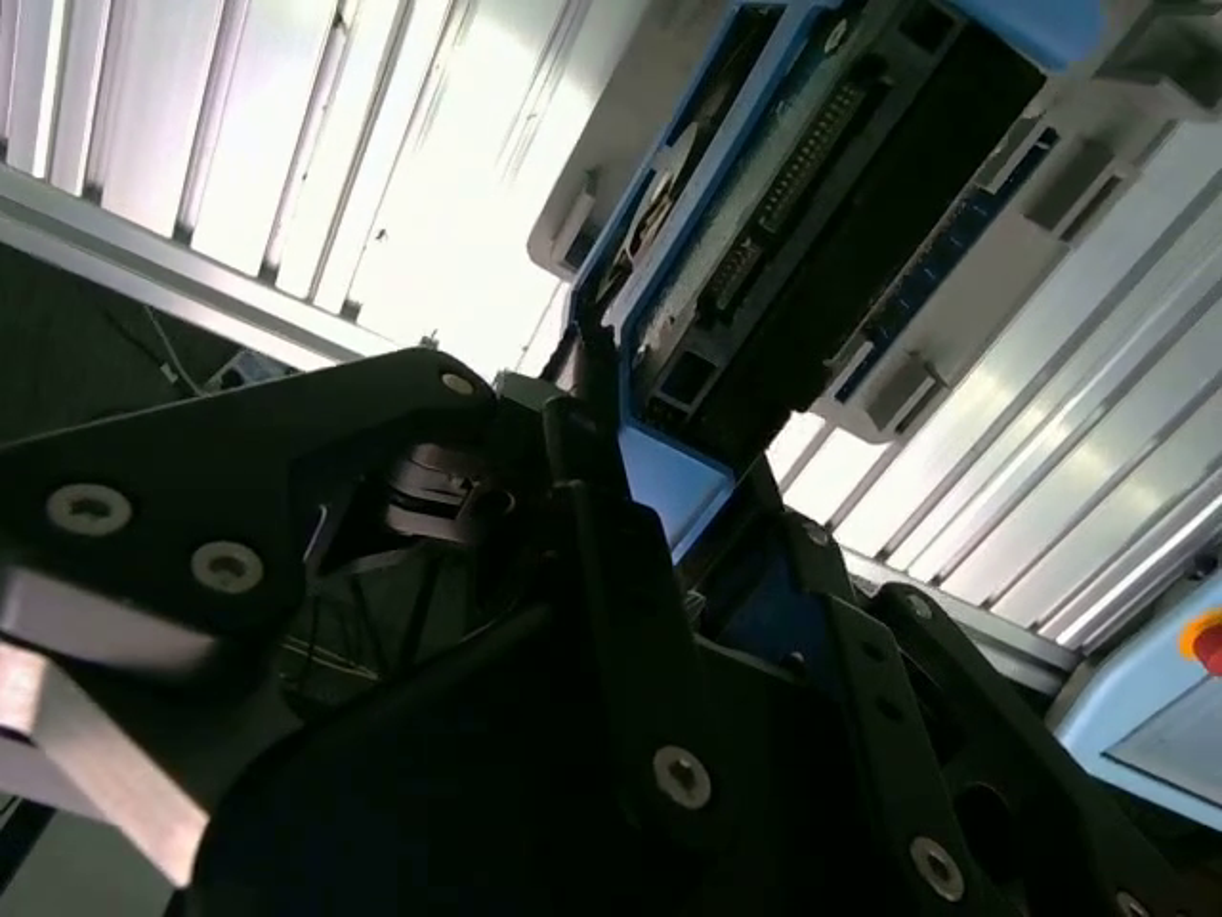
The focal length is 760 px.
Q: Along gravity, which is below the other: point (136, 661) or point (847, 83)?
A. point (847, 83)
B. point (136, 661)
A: A
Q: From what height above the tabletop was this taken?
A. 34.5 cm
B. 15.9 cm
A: A
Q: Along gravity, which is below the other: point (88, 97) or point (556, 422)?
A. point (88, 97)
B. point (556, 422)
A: A
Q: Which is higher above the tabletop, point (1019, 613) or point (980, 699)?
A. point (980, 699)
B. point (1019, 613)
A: A
